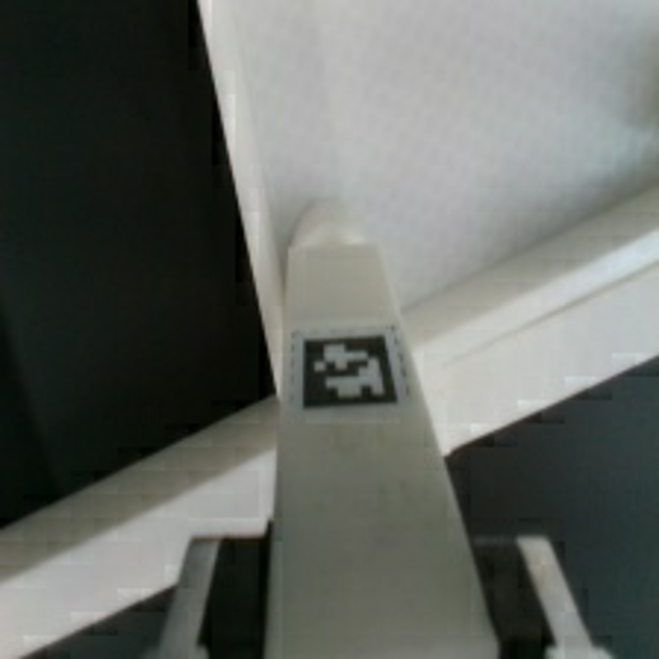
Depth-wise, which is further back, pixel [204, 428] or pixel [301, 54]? pixel [204, 428]
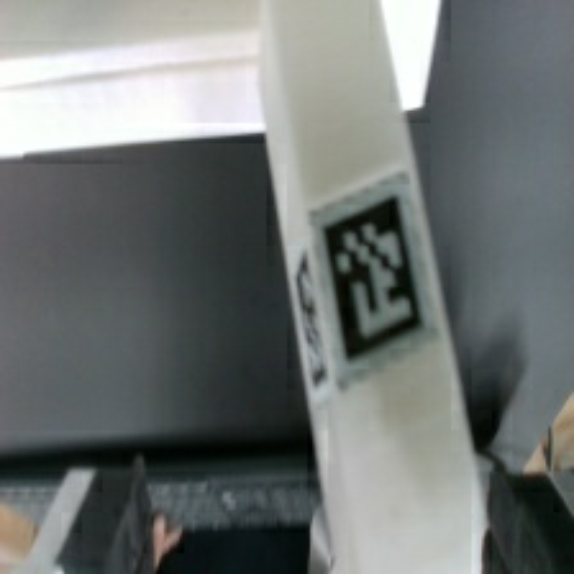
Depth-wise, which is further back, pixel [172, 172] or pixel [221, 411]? pixel [221, 411]
